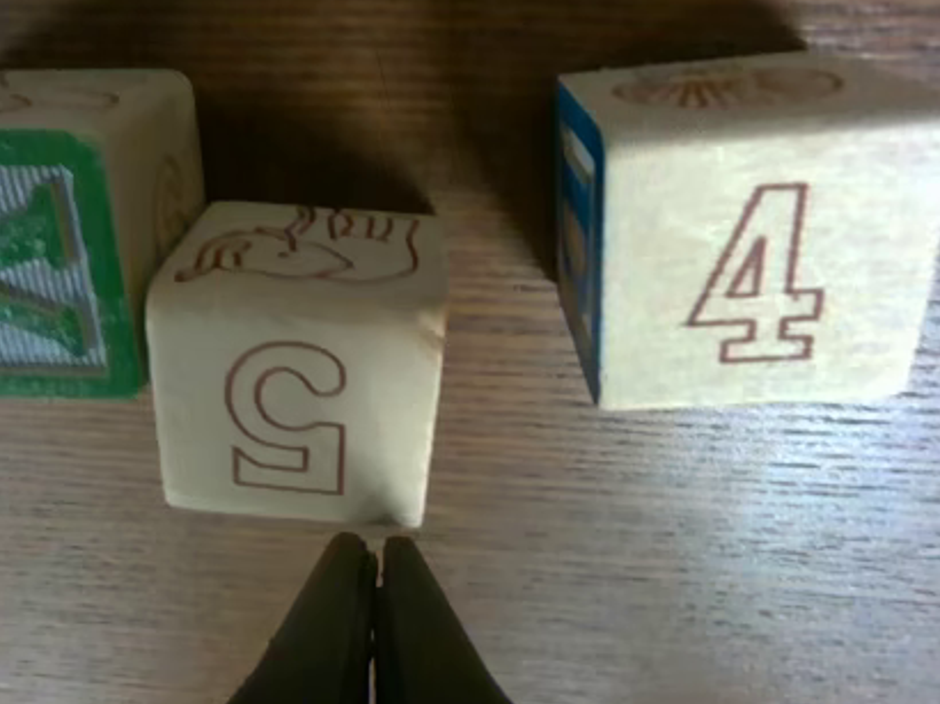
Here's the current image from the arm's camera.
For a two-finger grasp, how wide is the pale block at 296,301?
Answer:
approximately 1.1 in
